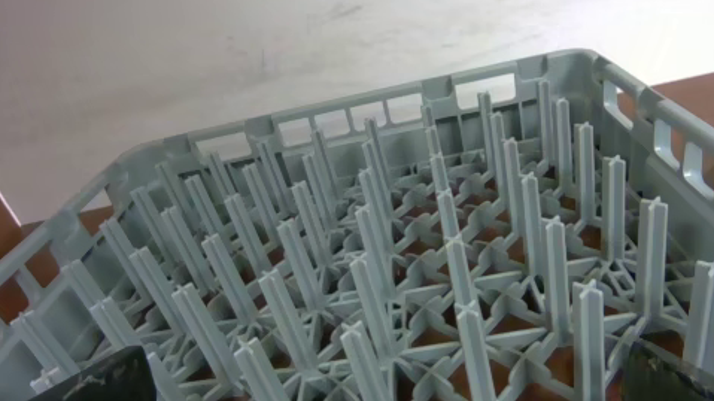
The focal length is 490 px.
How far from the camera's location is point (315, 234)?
1.283 feet

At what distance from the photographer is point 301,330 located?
0.30 meters

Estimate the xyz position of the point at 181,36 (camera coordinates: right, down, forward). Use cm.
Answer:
(-20.4, -19.1, 57.7)

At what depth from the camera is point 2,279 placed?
1.172 ft

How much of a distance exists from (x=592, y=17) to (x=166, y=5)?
49.1 centimetres

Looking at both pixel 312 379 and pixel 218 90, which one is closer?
pixel 312 379

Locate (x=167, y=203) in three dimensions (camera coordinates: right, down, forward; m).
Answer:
(-0.202, 0.003, 0.535)

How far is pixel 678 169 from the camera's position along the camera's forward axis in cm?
30.3

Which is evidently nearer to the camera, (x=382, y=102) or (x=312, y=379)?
(x=312, y=379)

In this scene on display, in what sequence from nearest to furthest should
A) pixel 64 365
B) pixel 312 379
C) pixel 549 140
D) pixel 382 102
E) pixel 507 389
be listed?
pixel 507 389 < pixel 312 379 < pixel 64 365 < pixel 549 140 < pixel 382 102

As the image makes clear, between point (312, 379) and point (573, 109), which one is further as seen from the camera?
point (573, 109)

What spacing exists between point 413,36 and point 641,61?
284 millimetres

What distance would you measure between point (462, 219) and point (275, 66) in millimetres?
313

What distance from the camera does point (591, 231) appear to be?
36.1 centimetres

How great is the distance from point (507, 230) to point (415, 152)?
0.16 metres

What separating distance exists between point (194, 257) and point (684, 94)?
1.835 ft

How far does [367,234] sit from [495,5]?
0.37m

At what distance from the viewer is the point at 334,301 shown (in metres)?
0.37

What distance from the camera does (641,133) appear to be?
0.35m

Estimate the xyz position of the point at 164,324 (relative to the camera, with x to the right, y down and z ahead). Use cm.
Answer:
(-15.6, 10.1, 40.6)

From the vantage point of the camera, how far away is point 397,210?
1.468 ft

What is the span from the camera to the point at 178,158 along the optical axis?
1.783ft

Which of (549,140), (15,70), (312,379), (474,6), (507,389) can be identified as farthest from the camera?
(15,70)
